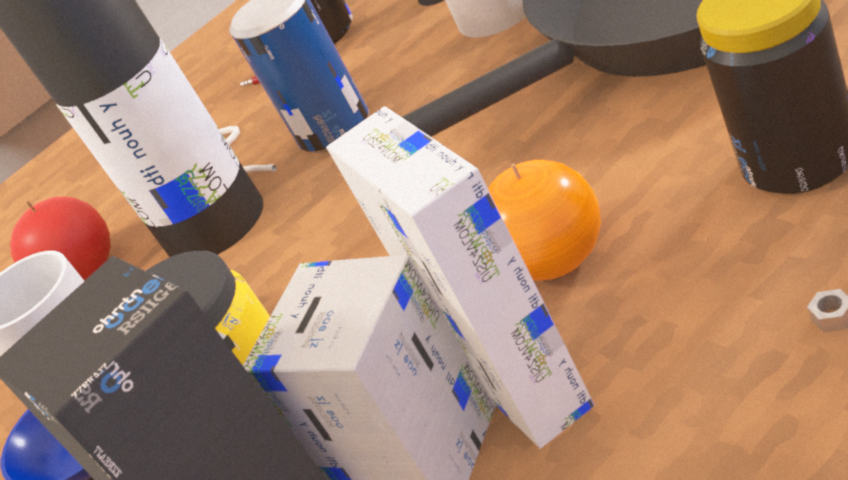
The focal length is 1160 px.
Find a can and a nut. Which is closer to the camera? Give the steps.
Can: pixel (299, 70), depth ≈ 88.6 cm
Nut: pixel (826, 304), depth ≈ 59.6 cm
Compare the depths: 59.6 < 88.6
Closer to the camera: nut
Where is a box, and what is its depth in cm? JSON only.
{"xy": [371, 373], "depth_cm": 54.0}
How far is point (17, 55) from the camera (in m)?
3.226
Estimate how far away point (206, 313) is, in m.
0.636
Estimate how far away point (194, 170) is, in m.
0.850
